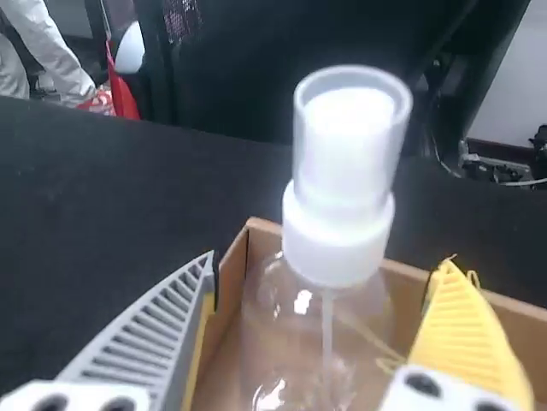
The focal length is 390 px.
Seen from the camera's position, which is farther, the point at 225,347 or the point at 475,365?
the point at 225,347

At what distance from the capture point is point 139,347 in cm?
8.8

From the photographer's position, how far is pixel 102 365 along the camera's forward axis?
0.270ft

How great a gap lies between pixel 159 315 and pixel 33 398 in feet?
0.109

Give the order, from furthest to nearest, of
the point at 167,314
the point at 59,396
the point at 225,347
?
the point at 225,347, the point at 167,314, the point at 59,396

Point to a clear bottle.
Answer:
[338, 232]

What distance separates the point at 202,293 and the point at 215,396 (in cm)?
16.3

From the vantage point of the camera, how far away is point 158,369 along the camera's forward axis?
8.2 cm

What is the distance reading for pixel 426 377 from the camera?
0.074 metres

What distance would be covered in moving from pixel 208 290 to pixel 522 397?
0.082 metres

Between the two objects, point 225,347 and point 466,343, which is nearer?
point 466,343

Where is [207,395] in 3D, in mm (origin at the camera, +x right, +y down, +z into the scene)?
(-42, 120, 246)

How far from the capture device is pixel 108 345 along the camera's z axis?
0.284ft

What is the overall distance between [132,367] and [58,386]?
14 millimetres

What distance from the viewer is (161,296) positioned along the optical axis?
105 mm

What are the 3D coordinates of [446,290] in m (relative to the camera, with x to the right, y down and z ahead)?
(0.049, 0.024, 0.109)

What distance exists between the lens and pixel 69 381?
0.247ft

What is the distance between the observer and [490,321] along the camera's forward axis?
3.72 inches
